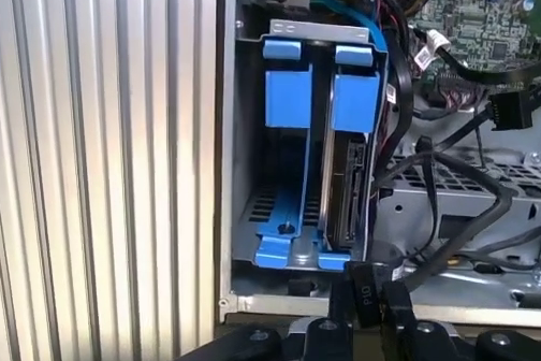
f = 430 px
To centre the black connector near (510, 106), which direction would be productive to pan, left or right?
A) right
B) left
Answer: A
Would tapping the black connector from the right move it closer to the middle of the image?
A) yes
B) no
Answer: A
